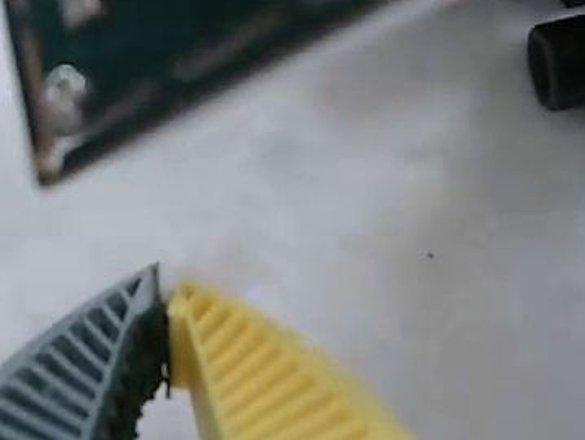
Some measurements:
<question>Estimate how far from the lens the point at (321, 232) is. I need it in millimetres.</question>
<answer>177</answer>
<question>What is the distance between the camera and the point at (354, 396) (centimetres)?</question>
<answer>10.1</answer>
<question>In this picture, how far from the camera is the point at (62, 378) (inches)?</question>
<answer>4.1</answer>
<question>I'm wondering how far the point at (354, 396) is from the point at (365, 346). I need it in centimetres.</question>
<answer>6.8</answer>
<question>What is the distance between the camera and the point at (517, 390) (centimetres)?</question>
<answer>15.8</answer>
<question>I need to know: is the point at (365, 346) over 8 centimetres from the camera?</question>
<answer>Yes.</answer>
